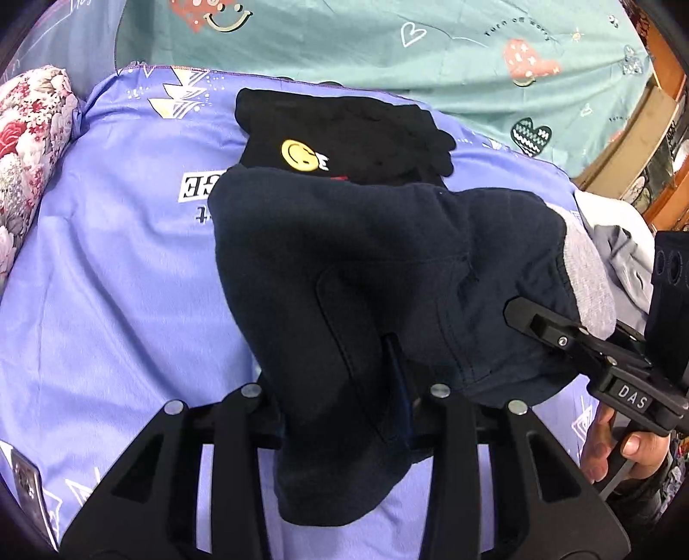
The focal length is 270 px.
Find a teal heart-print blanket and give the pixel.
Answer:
(388, 48)

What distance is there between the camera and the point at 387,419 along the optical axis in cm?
10.6

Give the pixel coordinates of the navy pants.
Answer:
[345, 267]

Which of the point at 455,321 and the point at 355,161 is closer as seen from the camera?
the point at 455,321

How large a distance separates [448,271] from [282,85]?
391mm

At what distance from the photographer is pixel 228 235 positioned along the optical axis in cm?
9.8

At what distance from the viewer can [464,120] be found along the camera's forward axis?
0.428 metres

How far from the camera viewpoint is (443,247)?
0.115m

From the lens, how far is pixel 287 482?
0.090m

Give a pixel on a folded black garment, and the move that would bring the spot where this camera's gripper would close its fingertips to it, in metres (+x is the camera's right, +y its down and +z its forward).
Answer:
(366, 134), offset (0.027, -0.202, 0.153)

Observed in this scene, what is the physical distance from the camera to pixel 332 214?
10.7cm

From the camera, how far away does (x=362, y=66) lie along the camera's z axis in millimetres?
339

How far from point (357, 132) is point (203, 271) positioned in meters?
0.229

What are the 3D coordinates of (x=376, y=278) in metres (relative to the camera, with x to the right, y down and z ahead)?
(0.014, 0.001, 0.114)

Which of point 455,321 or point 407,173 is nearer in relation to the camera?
point 455,321

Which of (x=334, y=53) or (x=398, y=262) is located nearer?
(x=398, y=262)

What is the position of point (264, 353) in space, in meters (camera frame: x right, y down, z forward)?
(-0.030, 0.029, 0.092)

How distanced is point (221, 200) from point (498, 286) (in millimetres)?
141

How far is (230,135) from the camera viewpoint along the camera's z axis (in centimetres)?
27.8

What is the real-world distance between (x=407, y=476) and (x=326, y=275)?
0.185 m
